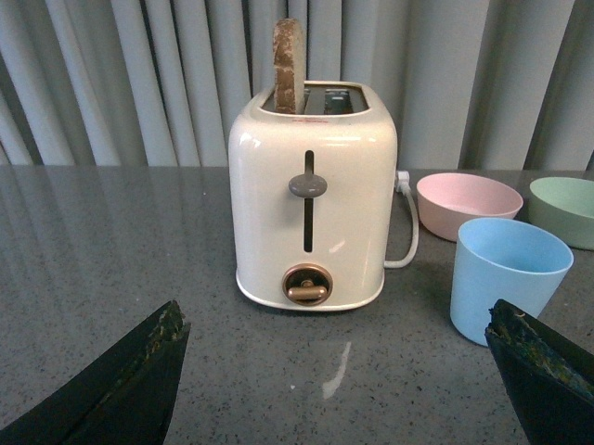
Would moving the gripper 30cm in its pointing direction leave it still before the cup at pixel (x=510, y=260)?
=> no
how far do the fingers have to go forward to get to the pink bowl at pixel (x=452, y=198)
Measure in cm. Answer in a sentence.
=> The fingertips would draw level with the pink bowl after a forward move of 36.4cm.
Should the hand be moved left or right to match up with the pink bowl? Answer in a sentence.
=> Relative to the gripper, the pink bowl is on the right.
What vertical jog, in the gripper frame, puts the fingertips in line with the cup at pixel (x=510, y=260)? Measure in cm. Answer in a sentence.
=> For the arm to point straight at the cup at pixel (x=510, y=260), its up/down shift in the gripper's own frame is 10.4cm down.
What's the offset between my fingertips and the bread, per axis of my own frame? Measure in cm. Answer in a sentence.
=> In gripper coordinates, the offset from the fingertips to the bread is 1.5cm to the left, 5.0cm up and 24.7cm forward.
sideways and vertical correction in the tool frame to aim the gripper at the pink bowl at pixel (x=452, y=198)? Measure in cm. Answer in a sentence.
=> Aligning the claw with the pink bowl at pixel (x=452, y=198) in the tool frame takes 19.8cm to the right and 14.2cm down.
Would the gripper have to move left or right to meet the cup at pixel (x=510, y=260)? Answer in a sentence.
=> The side of the gripper that the cup at pixel (x=510, y=260) is on is the right.
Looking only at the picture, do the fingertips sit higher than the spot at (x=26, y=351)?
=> Yes.
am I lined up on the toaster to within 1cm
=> no
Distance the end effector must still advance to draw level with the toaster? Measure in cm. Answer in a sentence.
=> The approach depth from the fingertips to the toaster is about 14.9cm.
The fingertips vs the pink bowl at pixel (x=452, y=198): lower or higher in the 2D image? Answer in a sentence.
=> The fingertips are lower in the 2D image.
